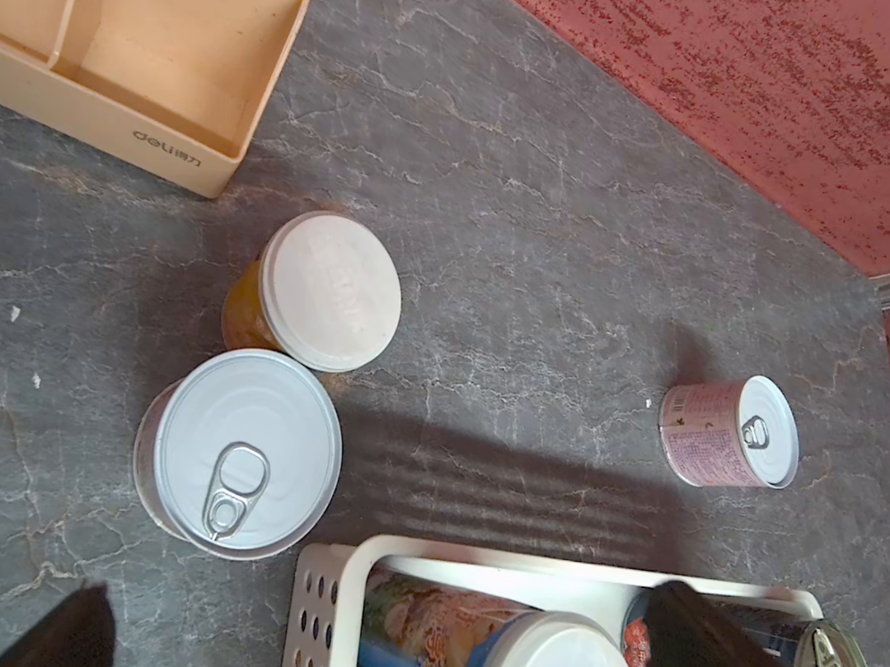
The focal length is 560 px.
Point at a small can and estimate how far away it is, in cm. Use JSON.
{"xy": [728, 426], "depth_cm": 39.5}
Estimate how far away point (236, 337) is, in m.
0.27
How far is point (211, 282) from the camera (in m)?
0.29
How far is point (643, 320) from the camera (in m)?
0.46
